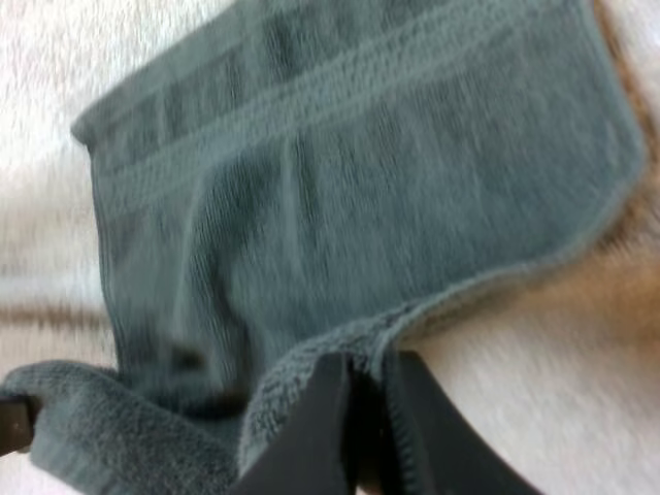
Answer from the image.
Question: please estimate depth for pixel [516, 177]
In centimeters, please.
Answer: 23.5

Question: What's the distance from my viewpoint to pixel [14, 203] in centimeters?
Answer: 38.8

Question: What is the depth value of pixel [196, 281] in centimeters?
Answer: 29.7

